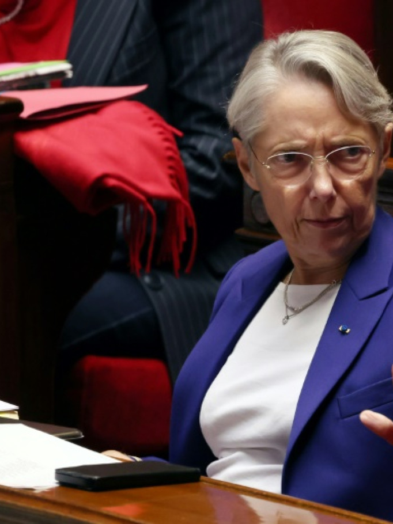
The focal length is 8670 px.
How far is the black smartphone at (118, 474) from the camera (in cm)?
868.1
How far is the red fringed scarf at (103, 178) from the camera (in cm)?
970.2
